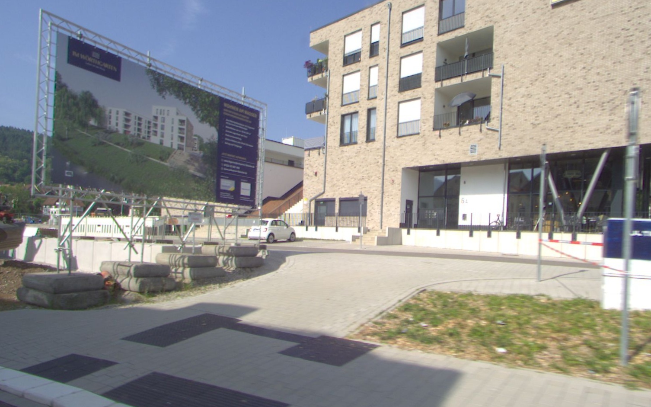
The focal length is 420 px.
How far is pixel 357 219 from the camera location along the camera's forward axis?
106 feet

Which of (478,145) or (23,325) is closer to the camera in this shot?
(23,325)

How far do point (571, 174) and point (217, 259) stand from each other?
22940mm

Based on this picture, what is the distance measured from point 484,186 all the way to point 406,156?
18.3 feet

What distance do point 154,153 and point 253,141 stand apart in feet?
11.7

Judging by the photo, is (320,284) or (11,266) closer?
(320,284)

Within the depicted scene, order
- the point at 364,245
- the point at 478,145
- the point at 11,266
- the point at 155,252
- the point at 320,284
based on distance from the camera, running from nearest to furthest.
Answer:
the point at 320,284
the point at 155,252
the point at 11,266
the point at 364,245
the point at 478,145

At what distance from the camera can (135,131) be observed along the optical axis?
1054 cm

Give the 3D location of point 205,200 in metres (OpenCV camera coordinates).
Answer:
(-3.39, -0.05, 12.23)

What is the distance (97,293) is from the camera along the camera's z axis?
902 cm

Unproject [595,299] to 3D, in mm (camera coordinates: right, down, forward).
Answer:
(4623, 1579, 6981)

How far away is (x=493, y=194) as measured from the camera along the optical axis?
27.0 metres

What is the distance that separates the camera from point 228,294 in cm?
846

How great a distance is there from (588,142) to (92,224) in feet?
83.1

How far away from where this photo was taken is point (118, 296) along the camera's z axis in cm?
989

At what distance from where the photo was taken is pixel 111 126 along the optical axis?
1006cm

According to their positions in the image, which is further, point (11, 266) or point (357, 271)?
point (11, 266)

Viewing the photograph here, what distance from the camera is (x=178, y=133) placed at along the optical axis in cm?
1157

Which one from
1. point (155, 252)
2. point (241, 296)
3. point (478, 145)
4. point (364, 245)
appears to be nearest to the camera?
point (241, 296)

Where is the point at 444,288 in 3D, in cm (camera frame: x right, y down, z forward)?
(231, 159, 806)

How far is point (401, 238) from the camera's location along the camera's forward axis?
83.3ft

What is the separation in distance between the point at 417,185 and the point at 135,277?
24280 mm

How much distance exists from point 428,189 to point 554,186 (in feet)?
35.0
